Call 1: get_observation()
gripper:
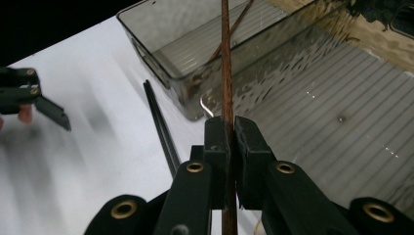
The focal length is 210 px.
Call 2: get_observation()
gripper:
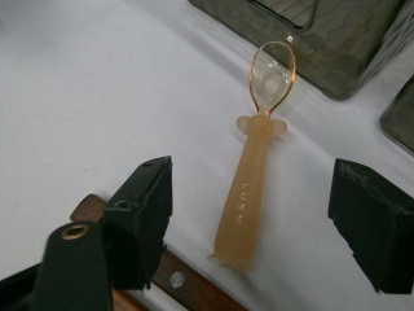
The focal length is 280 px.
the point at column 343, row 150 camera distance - 5.8 inches
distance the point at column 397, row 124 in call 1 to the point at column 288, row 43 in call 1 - 5.7 inches
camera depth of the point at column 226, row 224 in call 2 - 4.8 inches
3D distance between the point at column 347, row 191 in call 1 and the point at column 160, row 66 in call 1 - 8.2 inches
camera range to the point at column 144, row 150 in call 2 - 6.3 inches
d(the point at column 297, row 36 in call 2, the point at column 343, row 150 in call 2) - 2.7 inches
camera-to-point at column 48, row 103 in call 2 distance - 7.3 inches
